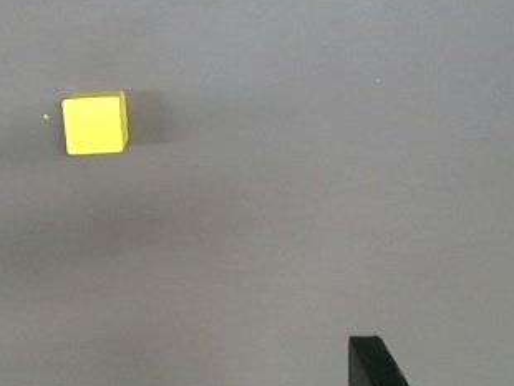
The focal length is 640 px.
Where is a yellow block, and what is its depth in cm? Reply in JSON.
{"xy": [95, 123], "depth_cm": 55.2}
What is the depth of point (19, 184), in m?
0.618
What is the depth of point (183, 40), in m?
0.589
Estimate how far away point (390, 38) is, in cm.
58.2
